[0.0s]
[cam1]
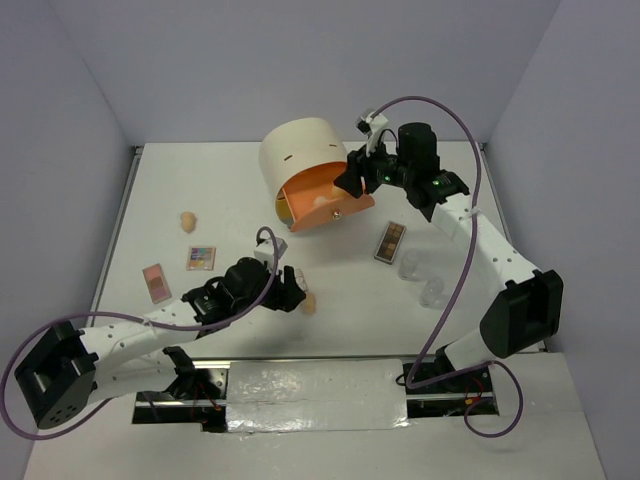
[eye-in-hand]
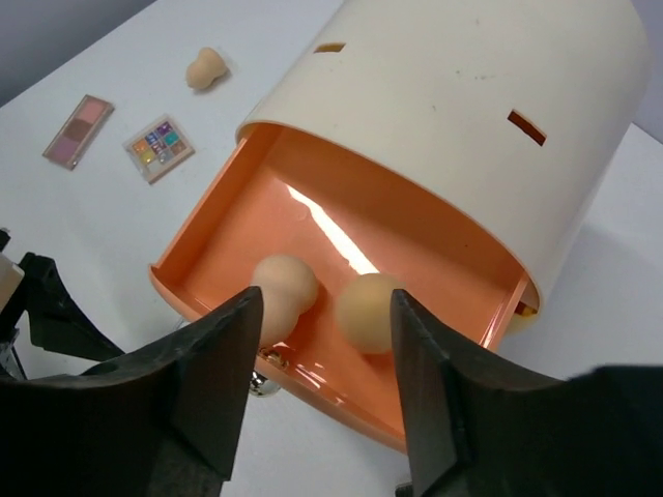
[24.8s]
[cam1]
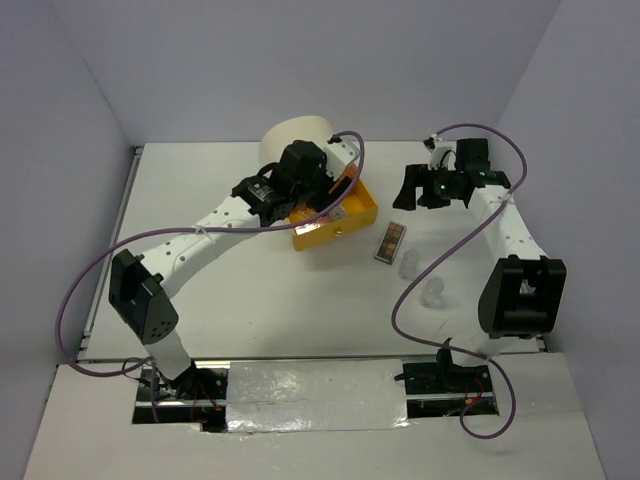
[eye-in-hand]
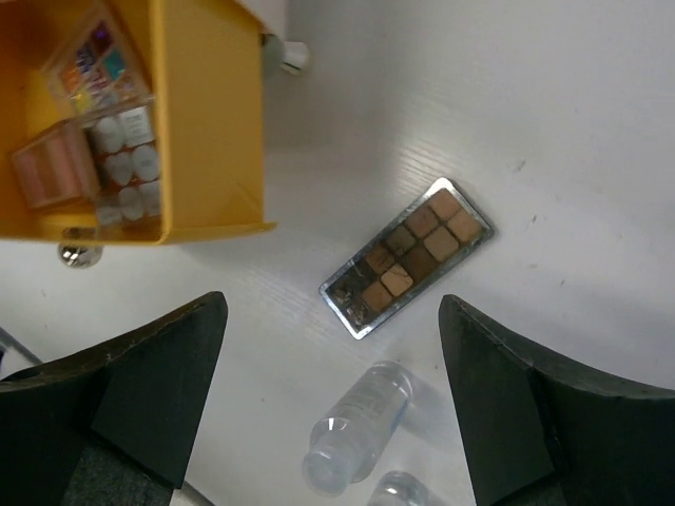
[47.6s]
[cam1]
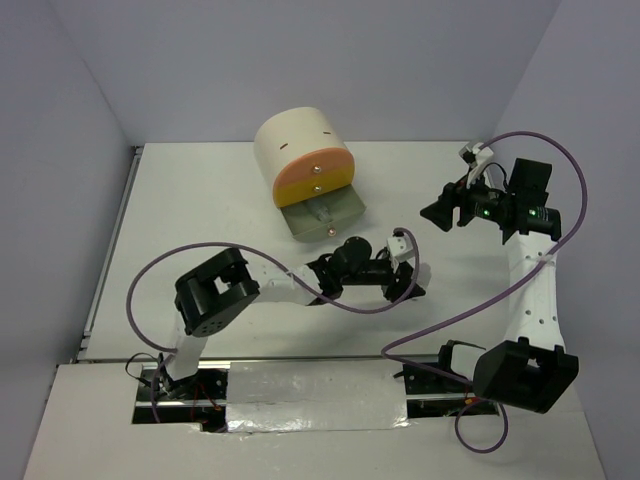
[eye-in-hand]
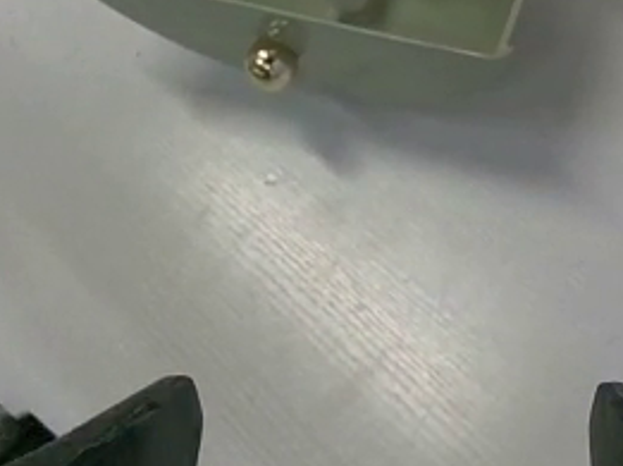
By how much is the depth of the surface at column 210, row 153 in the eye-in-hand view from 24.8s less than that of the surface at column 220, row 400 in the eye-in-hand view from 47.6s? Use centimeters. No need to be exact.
25
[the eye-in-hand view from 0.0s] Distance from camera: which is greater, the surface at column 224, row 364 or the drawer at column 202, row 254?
drawer at column 202, row 254
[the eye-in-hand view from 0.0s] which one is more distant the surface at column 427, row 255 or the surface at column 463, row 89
surface at column 427, row 255
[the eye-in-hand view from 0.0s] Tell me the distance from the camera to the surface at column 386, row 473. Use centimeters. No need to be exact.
36
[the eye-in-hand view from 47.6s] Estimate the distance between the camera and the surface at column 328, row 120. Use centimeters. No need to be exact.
47
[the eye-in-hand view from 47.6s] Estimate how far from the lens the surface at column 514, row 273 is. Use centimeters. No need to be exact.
42
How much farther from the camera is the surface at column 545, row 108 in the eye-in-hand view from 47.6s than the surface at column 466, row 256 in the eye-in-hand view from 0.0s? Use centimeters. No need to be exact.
20
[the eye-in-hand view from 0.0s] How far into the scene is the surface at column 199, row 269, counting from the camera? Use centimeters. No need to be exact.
26
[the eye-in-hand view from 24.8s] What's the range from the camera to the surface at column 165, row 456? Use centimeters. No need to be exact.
10
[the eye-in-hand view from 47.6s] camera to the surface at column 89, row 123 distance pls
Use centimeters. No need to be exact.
51
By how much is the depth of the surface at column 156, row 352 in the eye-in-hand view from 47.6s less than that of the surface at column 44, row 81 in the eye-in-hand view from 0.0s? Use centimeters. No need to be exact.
14
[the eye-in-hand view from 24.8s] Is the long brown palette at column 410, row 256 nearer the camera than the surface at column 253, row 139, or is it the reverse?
surface at column 253, row 139
